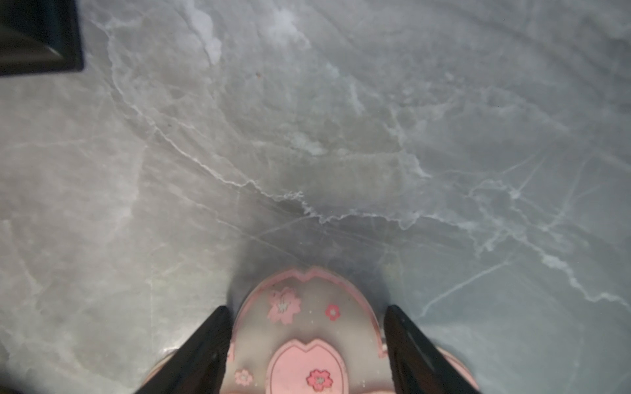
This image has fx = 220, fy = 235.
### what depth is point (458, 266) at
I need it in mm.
96

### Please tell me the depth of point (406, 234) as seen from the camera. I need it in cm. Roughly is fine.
9

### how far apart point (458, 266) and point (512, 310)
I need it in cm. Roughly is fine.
3

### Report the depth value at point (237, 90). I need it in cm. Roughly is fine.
9

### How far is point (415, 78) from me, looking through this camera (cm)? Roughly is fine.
9

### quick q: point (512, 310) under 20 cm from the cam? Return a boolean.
True

